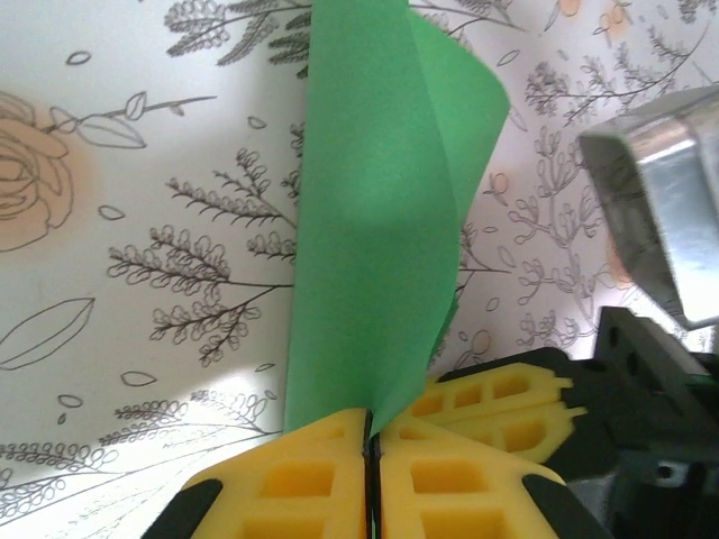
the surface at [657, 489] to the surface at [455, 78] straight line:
4.0in
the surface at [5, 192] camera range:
3.2in
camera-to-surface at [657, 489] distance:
3.5in
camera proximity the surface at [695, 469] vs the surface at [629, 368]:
the surface at [695, 469]
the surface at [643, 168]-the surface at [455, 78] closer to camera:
the surface at [643, 168]
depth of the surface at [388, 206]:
3.9in
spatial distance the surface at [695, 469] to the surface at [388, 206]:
3.2in
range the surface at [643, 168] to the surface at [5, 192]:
4.6in
